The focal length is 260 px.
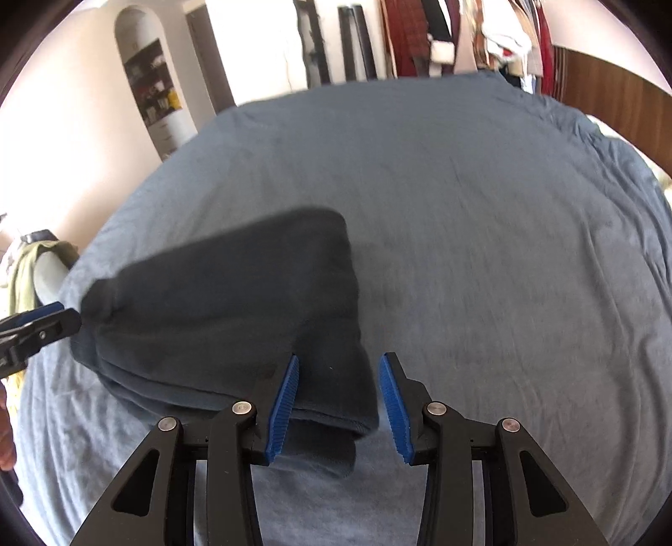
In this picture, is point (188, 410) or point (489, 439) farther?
point (188, 410)

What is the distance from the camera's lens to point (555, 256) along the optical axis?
20.8 centimetres

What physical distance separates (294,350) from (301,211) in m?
0.124

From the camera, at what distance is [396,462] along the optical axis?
5.25 inches

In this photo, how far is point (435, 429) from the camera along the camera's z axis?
68 mm

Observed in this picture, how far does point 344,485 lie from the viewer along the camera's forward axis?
12.8cm

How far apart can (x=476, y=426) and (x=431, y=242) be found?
20.0 cm

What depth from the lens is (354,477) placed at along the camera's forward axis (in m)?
0.131

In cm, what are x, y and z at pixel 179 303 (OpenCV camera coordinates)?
(-11.7, 1.0, 16.3)

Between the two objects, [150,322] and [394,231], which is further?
[394,231]

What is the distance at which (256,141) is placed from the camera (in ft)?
1.729

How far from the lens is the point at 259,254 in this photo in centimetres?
17.7

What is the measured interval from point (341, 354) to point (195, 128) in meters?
3.336

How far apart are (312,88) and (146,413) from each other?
1290 millimetres

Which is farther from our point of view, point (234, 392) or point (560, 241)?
point (560, 241)

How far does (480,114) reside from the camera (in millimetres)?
505

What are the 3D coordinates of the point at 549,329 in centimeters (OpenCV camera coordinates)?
(17.5, 3.4, 16.5)

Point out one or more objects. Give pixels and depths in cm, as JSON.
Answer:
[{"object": "pants", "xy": [235, 294], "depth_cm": 16.1}, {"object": "bed sheet", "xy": [482, 209], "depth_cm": 26.3}]
